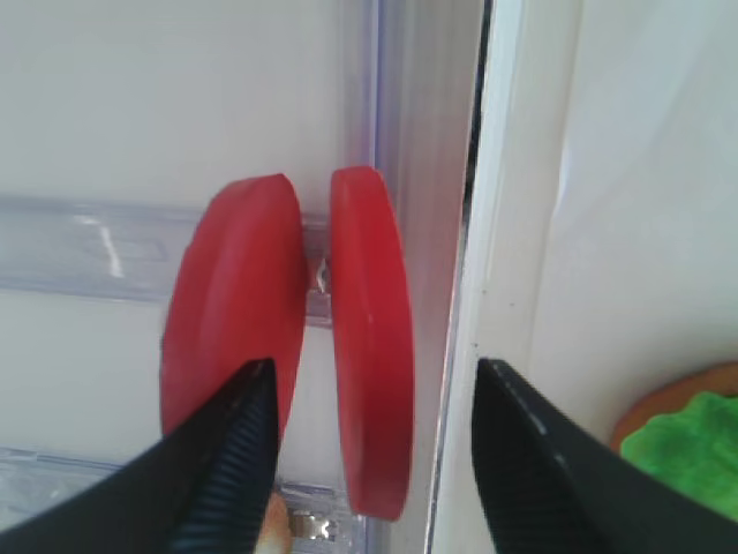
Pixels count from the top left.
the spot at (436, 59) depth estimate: 151 mm
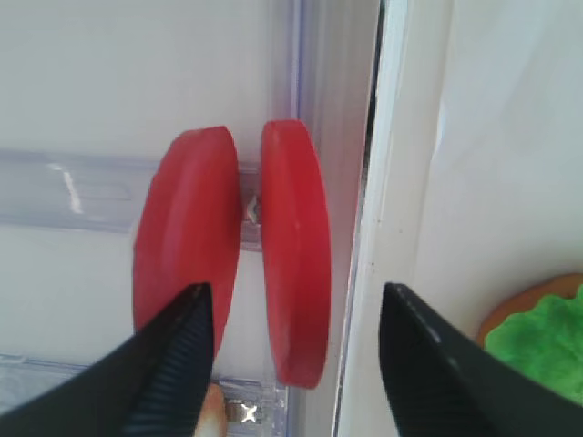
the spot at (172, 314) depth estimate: 96 mm
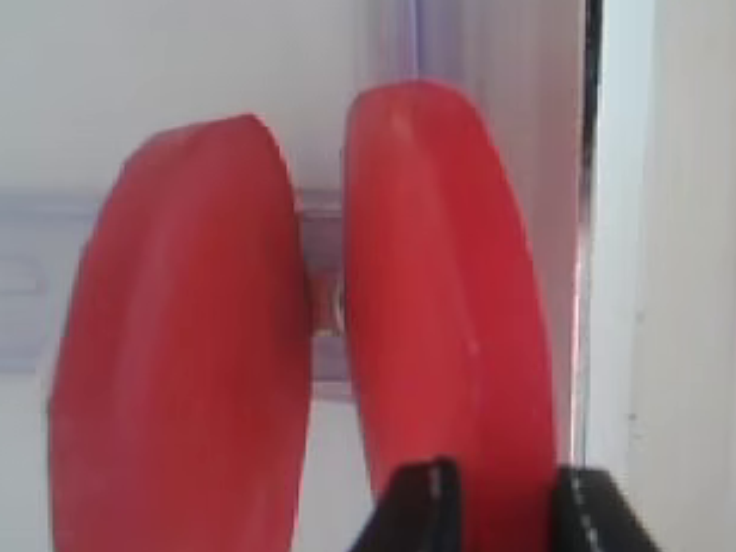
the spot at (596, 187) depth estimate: 187 mm
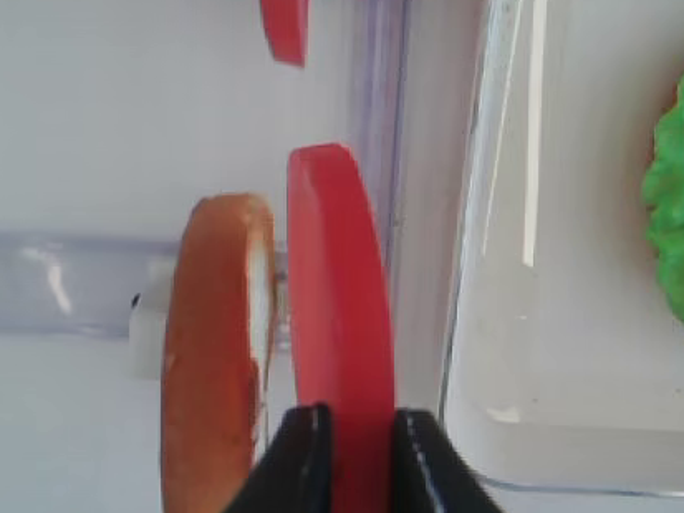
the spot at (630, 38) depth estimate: 231 mm
